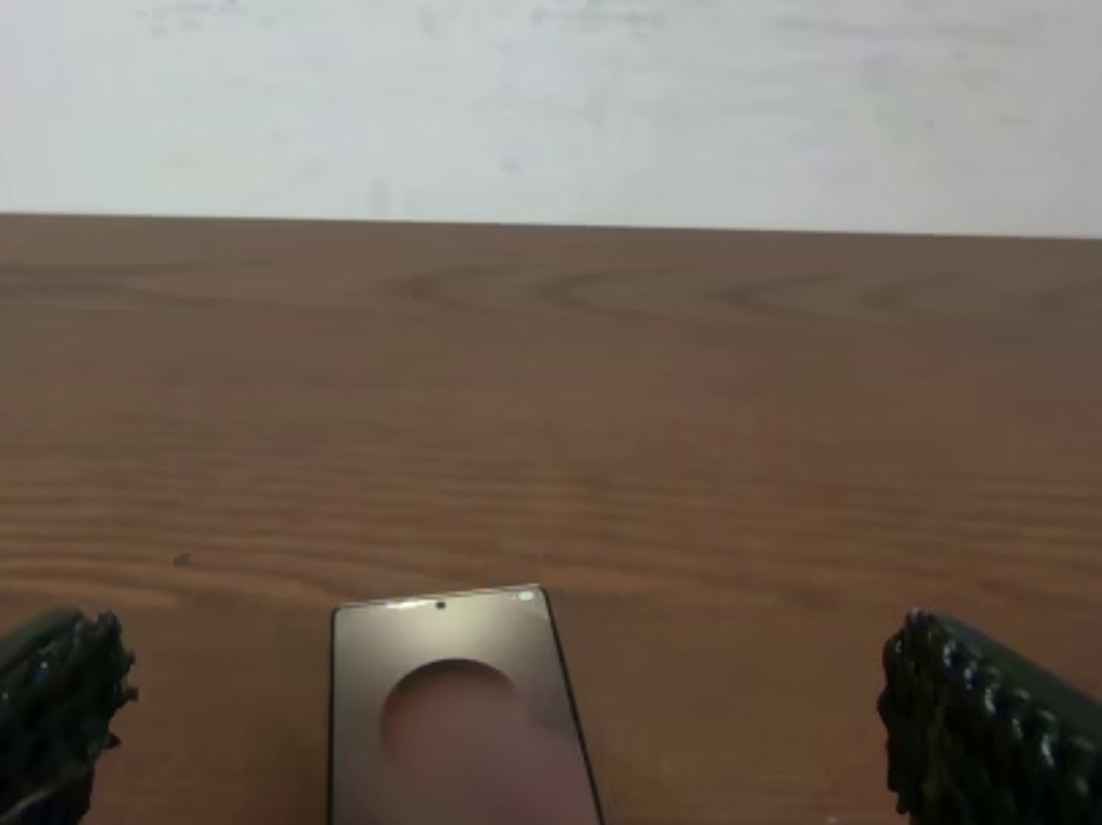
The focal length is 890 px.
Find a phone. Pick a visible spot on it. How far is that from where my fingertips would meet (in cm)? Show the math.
Where the fingertips would meet: at (498, 661), depth ≈ 9.5 cm
Phone: at (460, 758), depth ≈ 26.4 cm
Ahead = object depth - fingertip depth = 26.4 - 9.5 = 16.9 cm
Right of the fingertips ≈ -1.3 cm
Down from the fingertips ≈ 9.0 cm
Straight-line distance = √(ahead² + right² + down²) = √(16.9² + (-1.3)² + 9.0²) = 19.2 cm
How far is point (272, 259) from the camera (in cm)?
55.2
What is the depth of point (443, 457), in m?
0.387
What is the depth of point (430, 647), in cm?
29.3
